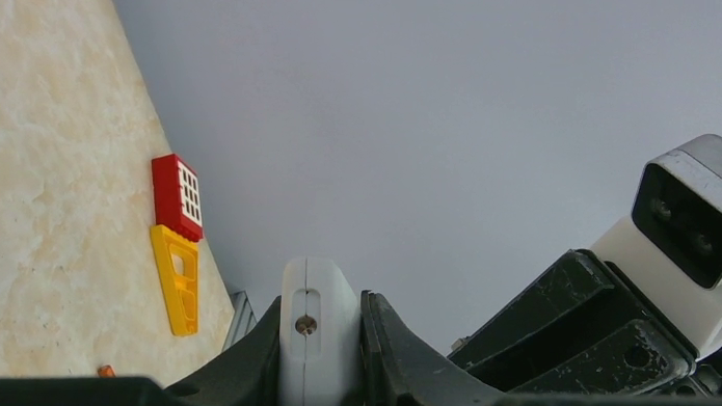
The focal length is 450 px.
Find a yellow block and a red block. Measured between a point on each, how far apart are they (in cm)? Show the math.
Yellow block: at (177, 254), depth ≈ 56.6 cm
Red block: at (177, 187), depth ≈ 55.0 cm
Gap across the image ≈ 8.3 cm
Depth gap = 56.6 - 55.0 = 1.6 cm
Total distance = √(gap across the image² + depth gap²) = √(8.3² + 1.6²) = 8.5 cm
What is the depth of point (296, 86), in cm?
65.7
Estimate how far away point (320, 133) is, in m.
0.68
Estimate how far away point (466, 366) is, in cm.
19.2
